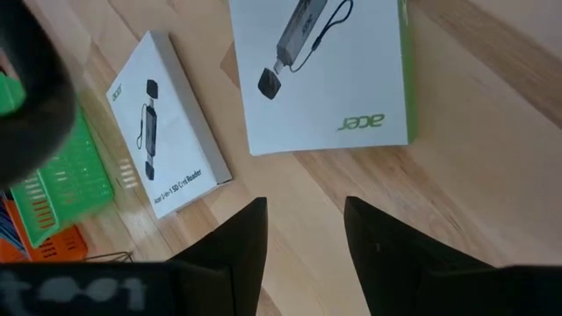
Q1. Give the along-axis distance from the fingertip plane to the orange bin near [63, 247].
A) 195 mm B) 450 mm C) 683 mm D) 296 mm
A1. A

Q2. What depth does the camera see the green basket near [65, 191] at?
A) 397 mm B) 164 mm C) 256 mm
A2. C

Q3. what's the in-plane offset to the orange bin from the tool tip's line
A) 285 mm right / 166 mm down B) 285 mm right / 166 mm up C) 285 mm left / 166 mm up D) 285 mm left / 166 mm down
A3. D

Q4. Should you shift left or right to be lined up with the green basket?
A) right B) left
A4. B

